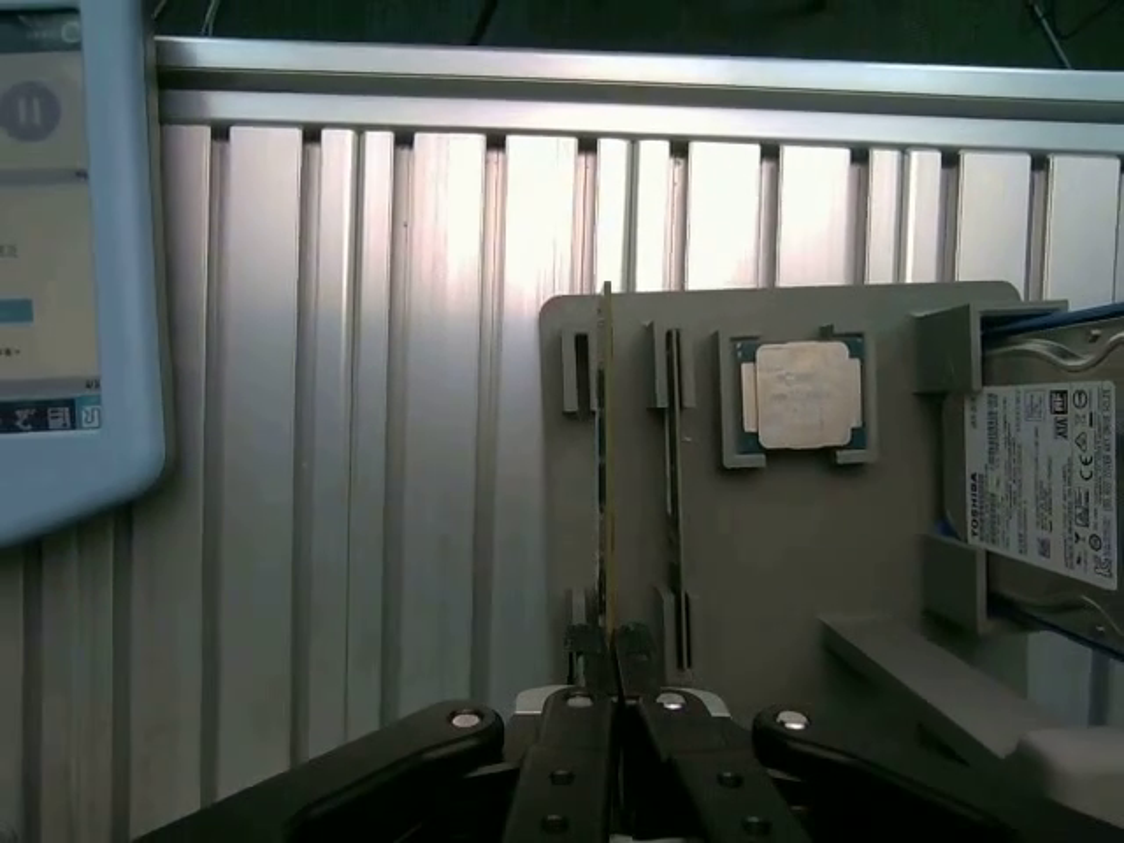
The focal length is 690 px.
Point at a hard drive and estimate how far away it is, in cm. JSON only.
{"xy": [1045, 483], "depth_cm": 22.8}
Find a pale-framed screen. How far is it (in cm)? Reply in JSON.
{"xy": [71, 264], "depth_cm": 26.7}
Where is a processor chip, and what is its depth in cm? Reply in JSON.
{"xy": [799, 396], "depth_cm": 28.1}
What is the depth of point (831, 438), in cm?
28.2
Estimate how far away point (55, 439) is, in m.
0.264
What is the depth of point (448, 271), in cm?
30.1
